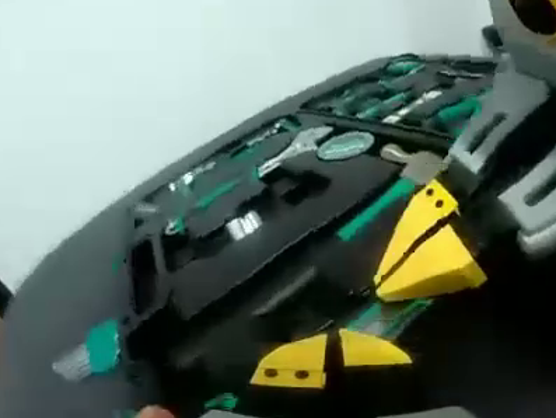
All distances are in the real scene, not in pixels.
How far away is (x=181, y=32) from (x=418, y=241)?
62.2 centimetres

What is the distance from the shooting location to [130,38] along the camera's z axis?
483mm

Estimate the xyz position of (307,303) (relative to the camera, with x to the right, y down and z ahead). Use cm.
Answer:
(1.4, 4.8, 14.5)

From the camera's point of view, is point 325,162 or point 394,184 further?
point 325,162

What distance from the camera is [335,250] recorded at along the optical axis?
168 millimetres

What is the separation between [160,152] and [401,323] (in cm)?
61.1

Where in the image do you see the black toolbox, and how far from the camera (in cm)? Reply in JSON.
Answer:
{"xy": [255, 239], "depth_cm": 20.4}

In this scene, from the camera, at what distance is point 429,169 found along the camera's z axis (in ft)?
0.636

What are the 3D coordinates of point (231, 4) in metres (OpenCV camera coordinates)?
(-0.127, -0.443, 0.542)

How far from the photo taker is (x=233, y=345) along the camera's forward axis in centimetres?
13.9

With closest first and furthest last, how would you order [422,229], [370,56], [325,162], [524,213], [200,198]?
[524,213], [422,229], [325,162], [200,198], [370,56]

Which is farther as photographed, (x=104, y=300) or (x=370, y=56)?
(x=370, y=56)

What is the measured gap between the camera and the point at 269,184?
26.7 cm

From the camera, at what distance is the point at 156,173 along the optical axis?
622 mm

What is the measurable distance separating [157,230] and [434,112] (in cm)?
30.9

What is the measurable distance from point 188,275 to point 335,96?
1.224 feet

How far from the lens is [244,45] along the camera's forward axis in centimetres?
59.7

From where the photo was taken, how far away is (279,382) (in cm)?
7.5
